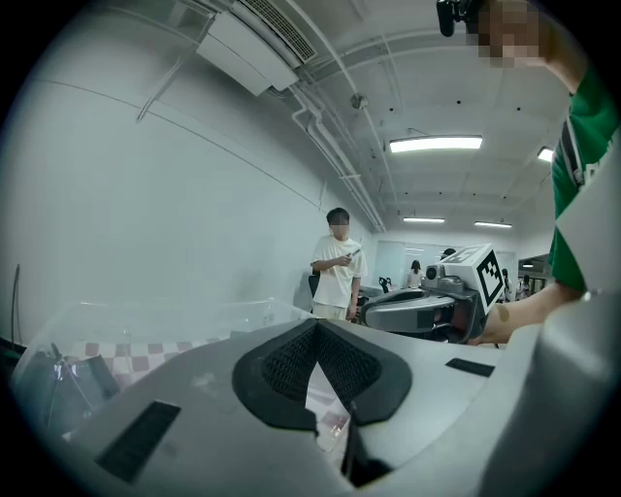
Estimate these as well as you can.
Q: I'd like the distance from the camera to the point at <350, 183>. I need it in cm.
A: 258.8
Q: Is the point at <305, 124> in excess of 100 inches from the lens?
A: No
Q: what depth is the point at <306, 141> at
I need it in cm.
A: 210.7
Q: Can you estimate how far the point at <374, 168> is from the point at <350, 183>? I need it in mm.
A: 1326
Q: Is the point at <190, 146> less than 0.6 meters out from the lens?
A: No
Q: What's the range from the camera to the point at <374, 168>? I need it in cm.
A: 326.7
